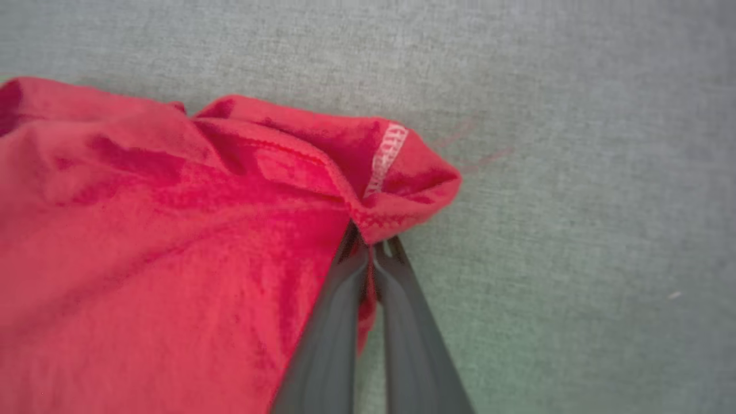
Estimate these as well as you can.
- Could you estimate how far the surface at (647, 340) is from the camera, in millimeters? Digits only.
= 99
- The surface at (439, 42) is how far from the camera, in millimeters? Digits only.
= 109
- From the viewpoint of this shot, is the surface at (365, 37) under 300 mm away? (yes/no)
= yes
